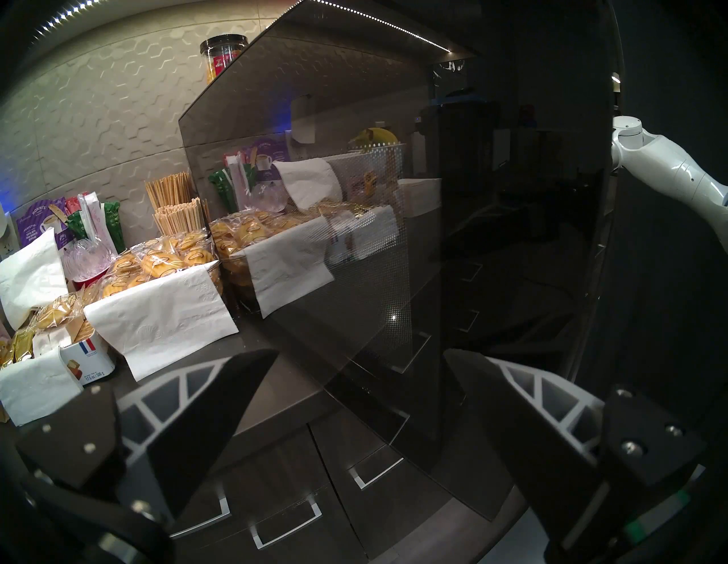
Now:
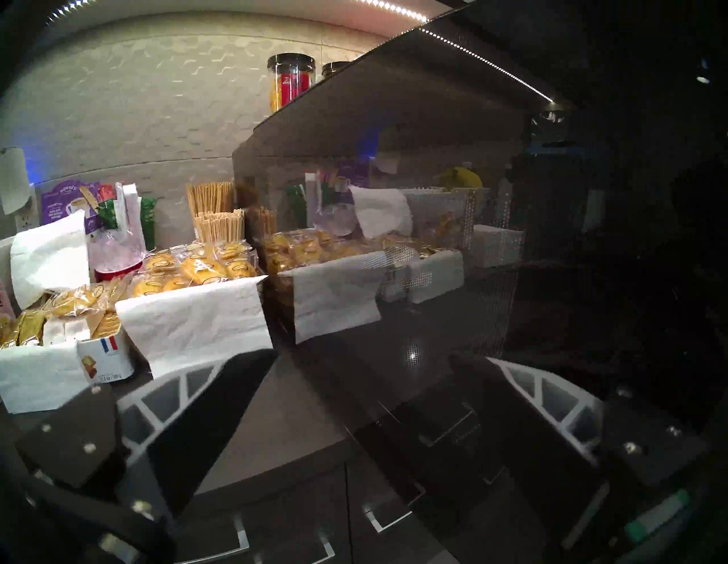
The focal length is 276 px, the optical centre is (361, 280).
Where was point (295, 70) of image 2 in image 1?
[227, 50]
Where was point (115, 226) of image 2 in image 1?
[85, 236]
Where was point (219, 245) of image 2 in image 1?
[181, 236]
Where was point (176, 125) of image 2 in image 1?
[125, 127]
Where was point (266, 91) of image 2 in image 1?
[205, 76]
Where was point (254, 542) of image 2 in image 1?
[237, 508]
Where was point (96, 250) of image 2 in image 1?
[69, 262]
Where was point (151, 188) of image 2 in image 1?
[113, 193]
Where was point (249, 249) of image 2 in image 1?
[205, 237]
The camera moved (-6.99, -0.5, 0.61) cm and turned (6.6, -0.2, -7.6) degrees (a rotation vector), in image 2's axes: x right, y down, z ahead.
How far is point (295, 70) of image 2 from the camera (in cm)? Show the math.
In image 1: (227, 50)
Lens distortion: too large to triangulate
Estimated depth ≈ 48.5 cm
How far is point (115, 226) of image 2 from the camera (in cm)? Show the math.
In image 1: (85, 236)
Lens distortion: too large to triangulate
Estimated depth ≈ 49.9 cm
